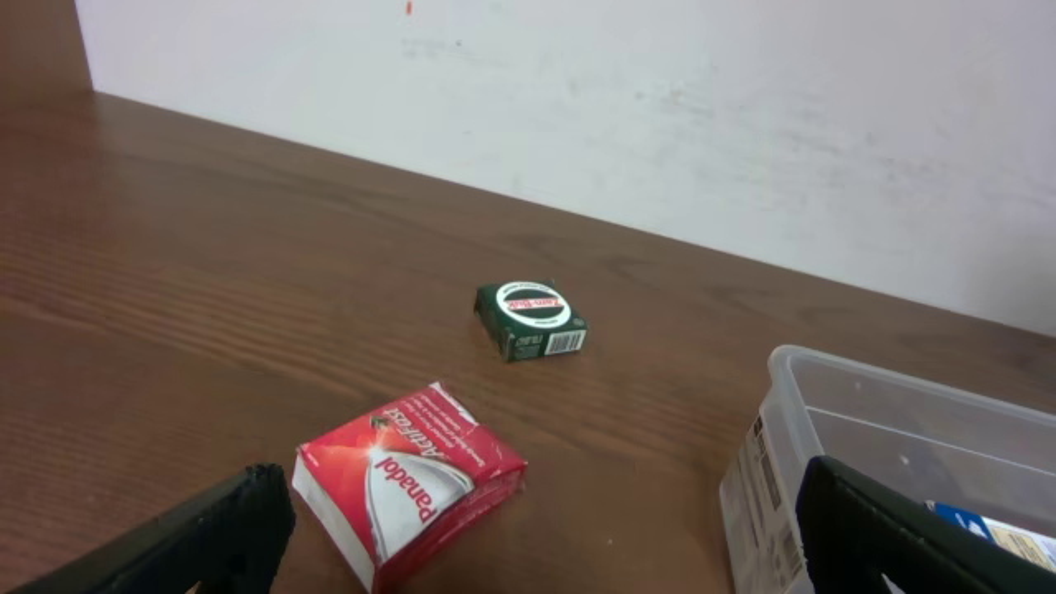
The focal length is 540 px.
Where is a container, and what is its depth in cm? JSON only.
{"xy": [947, 444], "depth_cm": 29.7}
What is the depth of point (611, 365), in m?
0.401
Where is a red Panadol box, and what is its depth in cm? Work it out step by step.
Position in the image: (408, 471)
Edges: (326, 530), (476, 422)
Size in pixels = √((476 - 326)² + (530 - 422)²) = 185 px
True size ≈ 8.3 cm
Distance from the camera = focal length × true size / size in pixels = 540 × 8.3 / 185 = 24.2 cm
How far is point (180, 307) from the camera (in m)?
0.350
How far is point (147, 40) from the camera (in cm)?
57.3
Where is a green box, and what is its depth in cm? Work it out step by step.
Position in the image: (533, 322)
Edges: (486, 325), (576, 312)
Size in pixels = √((576 - 486)² + (325 - 312)²) = 91 px
True size ≈ 6.7 cm
Distance from the camera = focal length × true size / size in pixels = 540 × 6.7 / 91 = 39.8 cm
